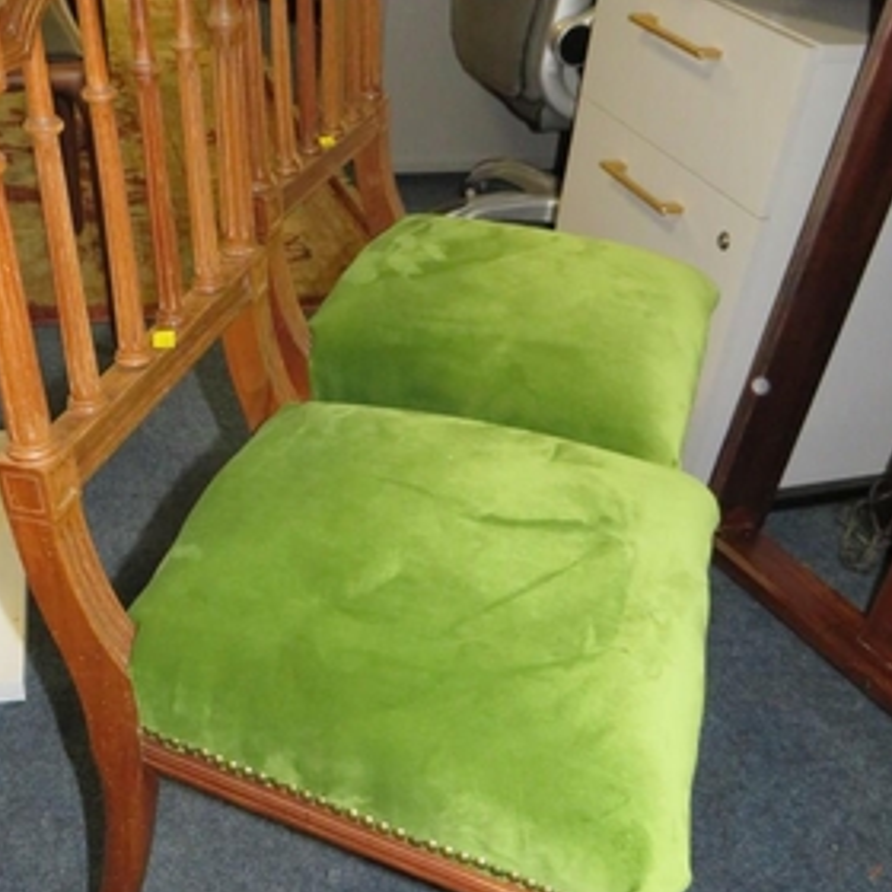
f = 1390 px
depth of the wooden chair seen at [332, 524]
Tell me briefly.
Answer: Maybe 102.1 centimeters.
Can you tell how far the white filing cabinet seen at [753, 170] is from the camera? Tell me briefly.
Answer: Maybe 152.8 centimeters.
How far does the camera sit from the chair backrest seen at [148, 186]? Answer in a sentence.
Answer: I'd estimate 106.4 centimeters.
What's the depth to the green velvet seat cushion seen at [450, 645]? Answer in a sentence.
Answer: The camera is 93.7 centimeters from the green velvet seat cushion seen at [450, 645].
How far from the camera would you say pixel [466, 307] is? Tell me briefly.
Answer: 130.5 centimeters from the camera.
